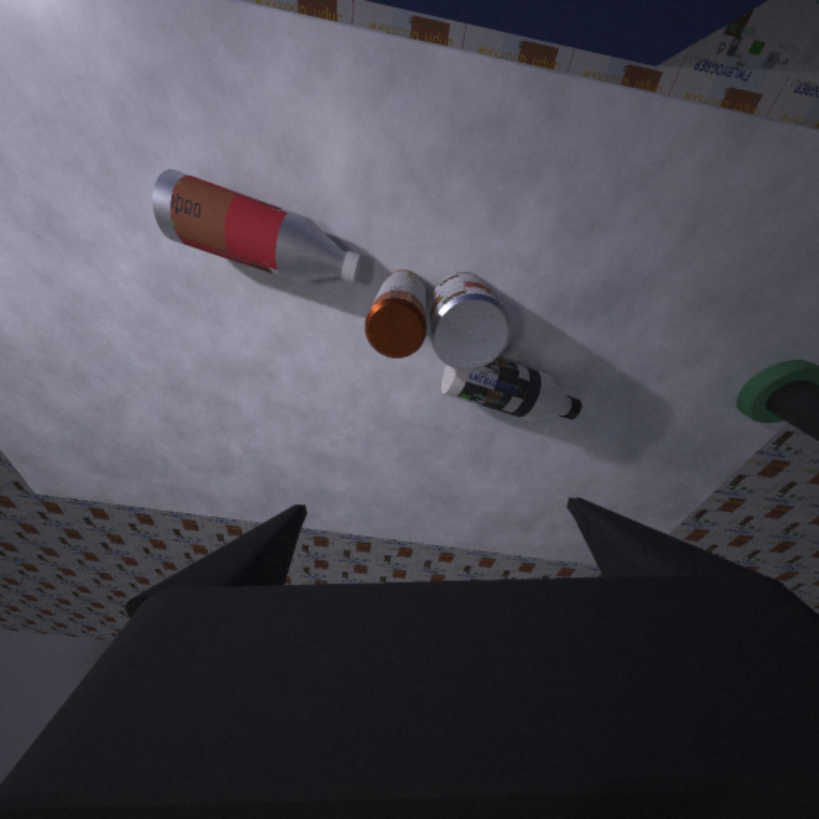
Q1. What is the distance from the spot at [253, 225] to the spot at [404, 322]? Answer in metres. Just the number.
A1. 0.17

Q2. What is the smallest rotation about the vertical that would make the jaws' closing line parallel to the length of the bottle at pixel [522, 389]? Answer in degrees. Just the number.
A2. 20

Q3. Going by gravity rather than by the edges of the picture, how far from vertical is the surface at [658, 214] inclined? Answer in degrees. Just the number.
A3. 90

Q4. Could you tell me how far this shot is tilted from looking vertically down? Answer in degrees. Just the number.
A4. 34

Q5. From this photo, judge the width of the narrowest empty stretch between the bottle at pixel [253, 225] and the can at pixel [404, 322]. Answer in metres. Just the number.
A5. 0.03

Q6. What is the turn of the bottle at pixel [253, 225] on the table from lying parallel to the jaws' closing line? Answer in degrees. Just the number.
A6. 19

